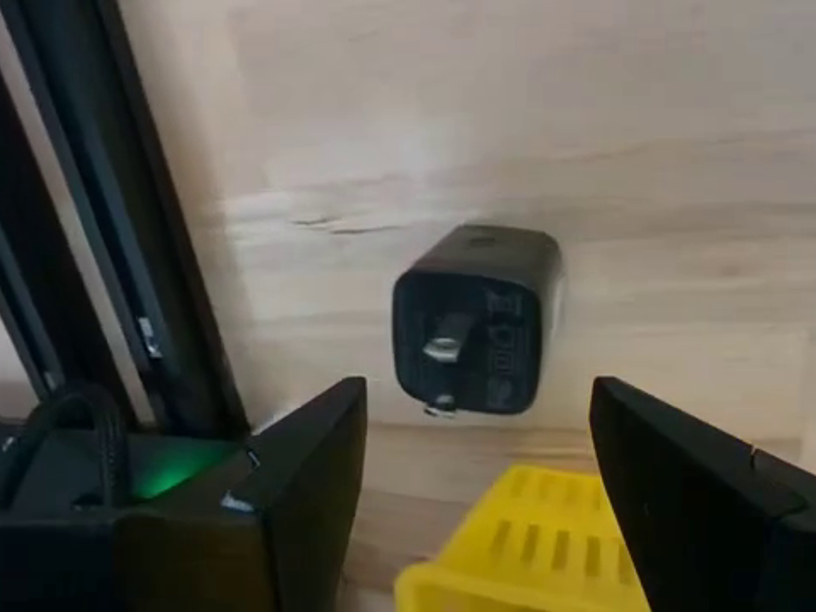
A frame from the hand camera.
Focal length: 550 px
### Would the tool's pointing direction hit within 9.8 millimeters of the black plug adapter @ (473, 296)? (yes/no)
no

### How much farther forward along the tool axis is the black plug adapter @ (473, 296) than the fingertips?
11 millimeters

